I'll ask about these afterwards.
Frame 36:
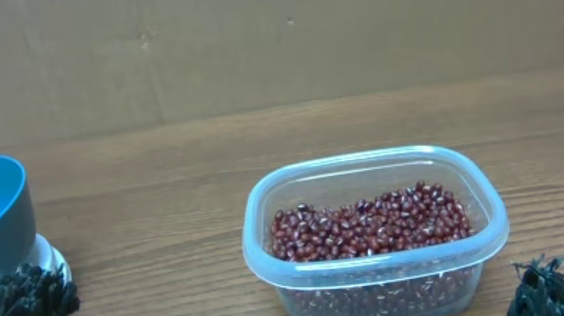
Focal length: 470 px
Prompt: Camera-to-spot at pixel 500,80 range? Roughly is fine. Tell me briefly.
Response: Close to 59 centimetres.

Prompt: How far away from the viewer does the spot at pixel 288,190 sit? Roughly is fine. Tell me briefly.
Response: 35 centimetres.

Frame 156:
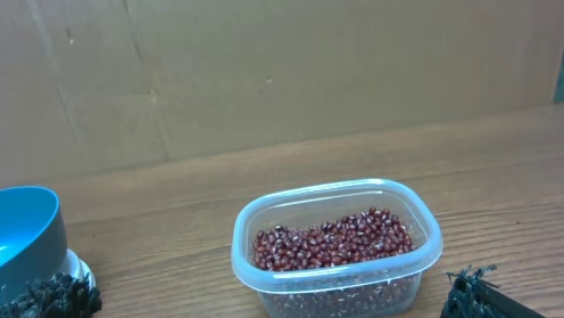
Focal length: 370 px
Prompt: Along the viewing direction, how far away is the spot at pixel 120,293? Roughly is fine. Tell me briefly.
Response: 36 centimetres, roughly.

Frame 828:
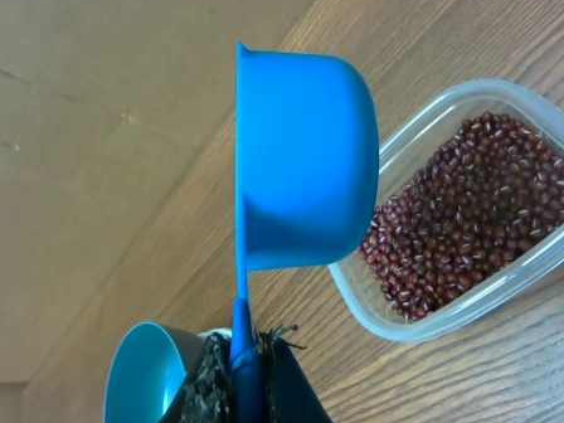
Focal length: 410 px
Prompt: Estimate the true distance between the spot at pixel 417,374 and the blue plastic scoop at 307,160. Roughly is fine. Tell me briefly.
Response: Roughly 25 centimetres in a straight line.

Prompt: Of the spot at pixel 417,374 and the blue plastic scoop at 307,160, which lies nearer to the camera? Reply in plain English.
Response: The blue plastic scoop at 307,160, by the look of it.

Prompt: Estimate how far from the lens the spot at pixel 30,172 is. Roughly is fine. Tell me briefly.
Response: It's 53 centimetres away.

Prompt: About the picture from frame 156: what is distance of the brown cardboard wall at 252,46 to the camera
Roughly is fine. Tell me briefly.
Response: Estimated at 57 centimetres.

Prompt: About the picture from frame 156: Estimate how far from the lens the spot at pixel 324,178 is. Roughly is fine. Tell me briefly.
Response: The spot at pixel 324,178 sits about 51 centimetres away.

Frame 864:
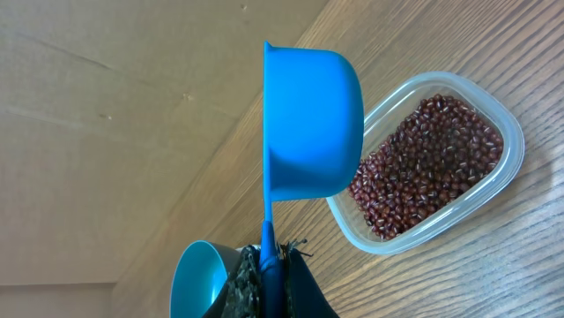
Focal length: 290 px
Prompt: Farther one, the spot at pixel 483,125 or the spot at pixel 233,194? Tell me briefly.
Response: I'd go with the spot at pixel 233,194.

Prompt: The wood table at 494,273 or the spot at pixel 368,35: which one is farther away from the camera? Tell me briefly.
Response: The spot at pixel 368,35 is the more distant one.

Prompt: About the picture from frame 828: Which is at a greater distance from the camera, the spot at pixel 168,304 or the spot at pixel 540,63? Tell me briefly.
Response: Farther: the spot at pixel 168,304

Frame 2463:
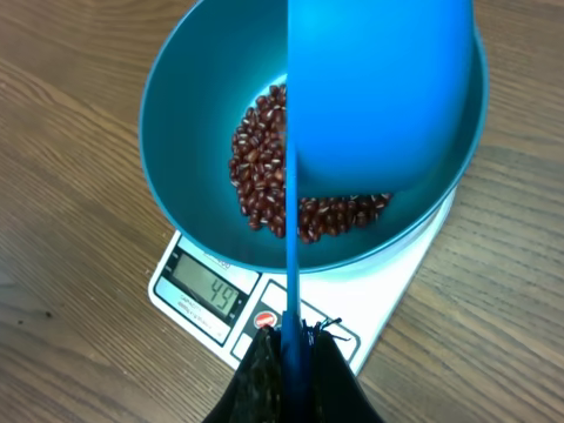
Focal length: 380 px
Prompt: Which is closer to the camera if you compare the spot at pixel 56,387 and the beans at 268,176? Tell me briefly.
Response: That would be the beans at 268,176.

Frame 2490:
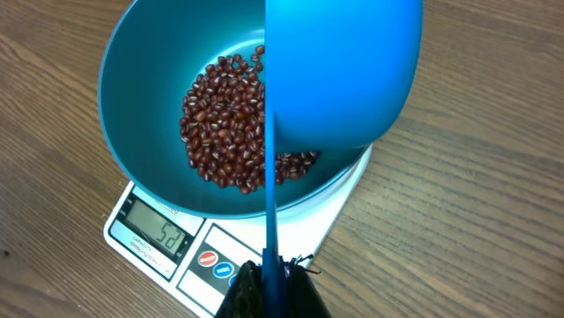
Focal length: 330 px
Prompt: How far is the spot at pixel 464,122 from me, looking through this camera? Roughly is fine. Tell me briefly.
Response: Estimated at 25 centimetres.

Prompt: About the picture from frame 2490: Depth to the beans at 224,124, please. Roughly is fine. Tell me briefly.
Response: 23 centimetres, roughly.

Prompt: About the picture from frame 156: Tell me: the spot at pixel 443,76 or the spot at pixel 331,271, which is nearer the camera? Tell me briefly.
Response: Closer: the spot at pixel 331,271

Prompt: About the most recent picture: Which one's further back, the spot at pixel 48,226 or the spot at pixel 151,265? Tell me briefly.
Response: That's the spot at pixel 48,226.

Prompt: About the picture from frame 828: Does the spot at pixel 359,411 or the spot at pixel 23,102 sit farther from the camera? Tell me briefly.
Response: The spot at pixel 23,102, I'd say.

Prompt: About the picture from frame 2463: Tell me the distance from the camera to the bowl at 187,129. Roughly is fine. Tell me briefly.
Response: Roughly 23 centimetres from the viewpoint.

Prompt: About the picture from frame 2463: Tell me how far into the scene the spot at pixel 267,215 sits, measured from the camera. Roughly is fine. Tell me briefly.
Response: I'd estimate 23 centimetres.

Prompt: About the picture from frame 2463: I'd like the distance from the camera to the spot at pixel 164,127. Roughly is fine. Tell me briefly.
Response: Depth: 21 centimetres.

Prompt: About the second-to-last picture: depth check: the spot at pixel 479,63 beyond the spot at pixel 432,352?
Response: No

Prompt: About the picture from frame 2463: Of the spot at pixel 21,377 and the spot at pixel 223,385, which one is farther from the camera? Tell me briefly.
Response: The spot at pixel 21,377 is farther.

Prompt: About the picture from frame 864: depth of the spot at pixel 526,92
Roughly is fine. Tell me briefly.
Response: I'd say 24 centimetres.

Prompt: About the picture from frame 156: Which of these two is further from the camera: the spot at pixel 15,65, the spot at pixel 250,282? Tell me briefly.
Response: The spot at pixel 15,65 lies farther out.

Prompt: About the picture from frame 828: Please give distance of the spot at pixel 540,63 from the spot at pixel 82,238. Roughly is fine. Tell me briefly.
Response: Somewhere around 64 centimetres.

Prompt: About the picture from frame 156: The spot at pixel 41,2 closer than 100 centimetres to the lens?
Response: Yes

